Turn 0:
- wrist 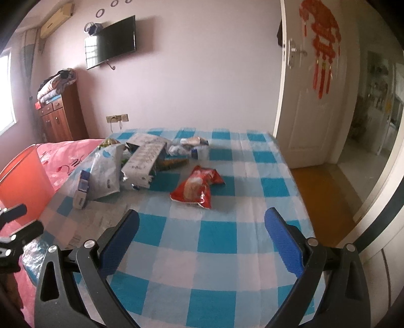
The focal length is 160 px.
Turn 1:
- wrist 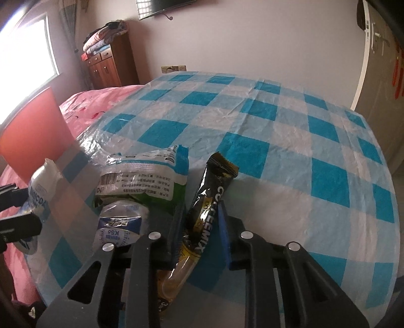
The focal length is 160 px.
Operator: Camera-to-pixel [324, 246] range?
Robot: approximately 9.3 cm
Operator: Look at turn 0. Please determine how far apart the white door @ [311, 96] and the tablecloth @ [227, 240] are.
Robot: approximately 122.5 cm
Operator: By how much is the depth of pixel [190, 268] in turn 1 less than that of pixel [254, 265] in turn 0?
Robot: 8.4 cm
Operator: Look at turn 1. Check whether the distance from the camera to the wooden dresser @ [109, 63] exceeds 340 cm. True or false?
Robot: false
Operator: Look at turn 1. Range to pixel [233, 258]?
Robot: approximately 6.6 cm
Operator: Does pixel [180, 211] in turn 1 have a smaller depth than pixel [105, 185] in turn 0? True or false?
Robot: true
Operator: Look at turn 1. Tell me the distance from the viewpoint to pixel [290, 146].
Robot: approximately 17.1 cm
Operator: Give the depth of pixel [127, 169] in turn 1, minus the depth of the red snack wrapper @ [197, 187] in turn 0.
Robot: -13.3 cm
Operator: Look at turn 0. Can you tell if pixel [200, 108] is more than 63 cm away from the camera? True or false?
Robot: true
